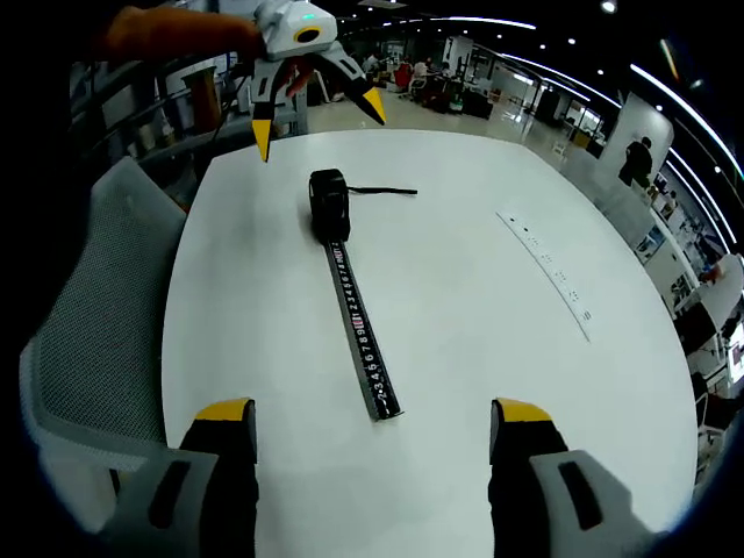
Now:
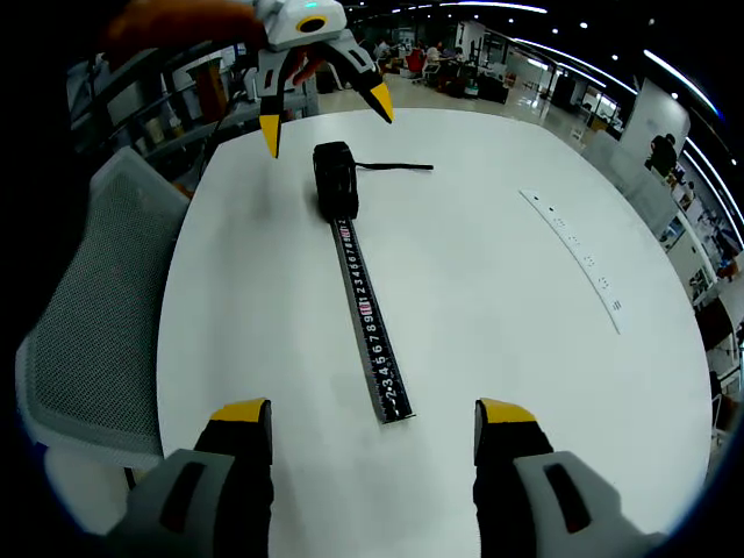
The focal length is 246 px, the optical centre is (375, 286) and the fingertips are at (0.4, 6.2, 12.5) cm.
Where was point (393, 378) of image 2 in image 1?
[383, 382]
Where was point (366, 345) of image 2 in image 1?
[360, 355]
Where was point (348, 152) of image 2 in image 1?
[342, 180]
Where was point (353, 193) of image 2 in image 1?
[346, 218]
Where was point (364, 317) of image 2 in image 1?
[357, 331]
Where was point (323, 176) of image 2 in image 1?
[319, 202]
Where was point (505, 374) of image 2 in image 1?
[485, 379]
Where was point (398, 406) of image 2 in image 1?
[388, 405]
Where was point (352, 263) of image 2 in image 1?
[345, 282]
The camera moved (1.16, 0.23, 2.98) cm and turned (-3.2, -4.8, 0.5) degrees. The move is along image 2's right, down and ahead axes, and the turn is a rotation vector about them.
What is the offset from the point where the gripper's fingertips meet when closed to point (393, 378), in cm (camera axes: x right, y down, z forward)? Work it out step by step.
Match in image 1: (383, 382)
Lens distortion: small
Corrected for the turn = (383, 382) rotated by (3.2, 4.8, -0.5) degrees = (404, 367)
Parallax in x = 404 - 393 = 11 px
Pixels from centre = 404 - 375 = 29 px
Depth = (focal length * move right - pixels from centre * move ahead) / parallax = (246 * 1.16 - 29 * 2.98) / 11 = (285.36 - 86.42) / 11 = 198.94 / 11 = 18.1 cm
Right of the camera: about 1.4 cm
Down from the camera: about 7.1 cm
Offset = (right, down, depth) - fingertips = (1.4, 7.1, 18.1) - (0.4, 6.2, 12.5) = (1.0, 0.9, 5.6) cm
Would the fingertips close on that exact spot? no
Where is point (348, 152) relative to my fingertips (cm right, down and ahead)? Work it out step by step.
Match in image 1: (342, 180)
Lens distortion: large, but it mostly cancels out here
Corrected for the turn = (342, 180) rotated by (3.2, 4.8, -0.5) degrees = (361, 164)
Parallax in x = 361 - 348 = 13 px
Pixels from centre = 361 - 375 = -14 px
Depth = (focal length * move right - pixels from centre * move ahead) / parallax = (246 * 1.16 - (-14) * 2.98) / 13 = (285.36 - (-41.72)) / 13 = 327.08 / 13 = 25.2 cm
Right of the camera: about -3.1 cm
Down from the camera: about -15.4 cm
Offset = (right, down, depth) - fingertips = (-3.1, -15.4, 25.2) - (0.4, 6.2, 12.5) = (-3.5, -21.6, 12.7) cm
Would the fingertips close on that exact spot? no
